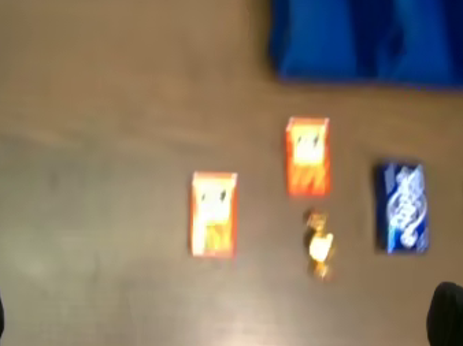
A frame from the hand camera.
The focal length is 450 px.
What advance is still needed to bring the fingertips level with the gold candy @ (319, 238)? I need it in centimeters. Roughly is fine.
24
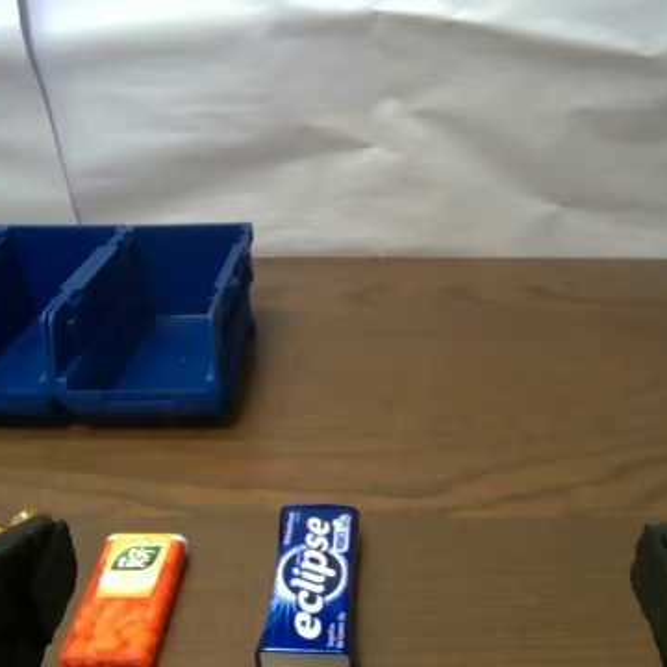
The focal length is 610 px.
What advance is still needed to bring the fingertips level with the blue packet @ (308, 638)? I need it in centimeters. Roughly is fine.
8
